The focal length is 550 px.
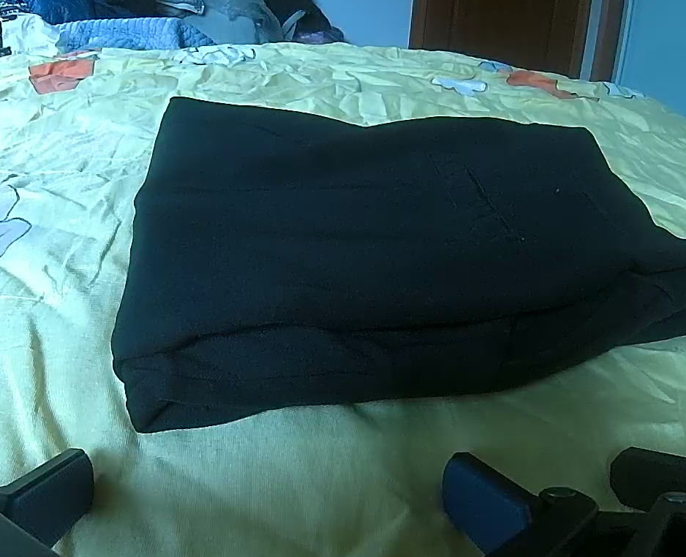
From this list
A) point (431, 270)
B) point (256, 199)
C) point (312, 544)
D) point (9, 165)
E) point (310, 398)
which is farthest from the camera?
point (9, 165)

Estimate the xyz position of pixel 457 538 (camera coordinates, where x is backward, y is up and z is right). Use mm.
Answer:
(-130, -67, 32)

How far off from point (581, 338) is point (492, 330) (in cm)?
4.2

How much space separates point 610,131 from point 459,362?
1.407 ft

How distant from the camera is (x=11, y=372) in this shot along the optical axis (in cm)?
16.0

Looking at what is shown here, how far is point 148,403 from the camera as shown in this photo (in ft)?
0.485

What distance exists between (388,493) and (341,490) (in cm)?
1.3

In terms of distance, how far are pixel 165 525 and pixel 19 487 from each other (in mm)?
43

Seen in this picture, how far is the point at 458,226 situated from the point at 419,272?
45 mm

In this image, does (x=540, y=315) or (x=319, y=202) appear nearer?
(x=540, y=315)

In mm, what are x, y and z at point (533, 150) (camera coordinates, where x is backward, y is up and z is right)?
(-287, 72, 108)

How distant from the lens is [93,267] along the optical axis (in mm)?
213

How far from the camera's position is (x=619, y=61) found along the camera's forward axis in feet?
4.513

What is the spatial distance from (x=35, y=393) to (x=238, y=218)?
10.1 cm

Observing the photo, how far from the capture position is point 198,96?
17.16 inches

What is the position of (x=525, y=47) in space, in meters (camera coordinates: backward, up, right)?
(-2.404, 1.141, 0.916)

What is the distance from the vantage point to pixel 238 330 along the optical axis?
0.159m

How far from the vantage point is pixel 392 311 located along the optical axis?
17.0 centimetres

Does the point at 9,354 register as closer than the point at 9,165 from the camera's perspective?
Yes

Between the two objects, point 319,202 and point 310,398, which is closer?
point 310,398

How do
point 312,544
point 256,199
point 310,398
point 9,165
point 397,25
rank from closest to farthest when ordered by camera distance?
point 312,544 → point 310,398 → point 256,199 → point 9,165 → point 397,25

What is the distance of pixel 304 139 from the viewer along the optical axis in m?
0.275

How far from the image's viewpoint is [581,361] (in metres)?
0.197
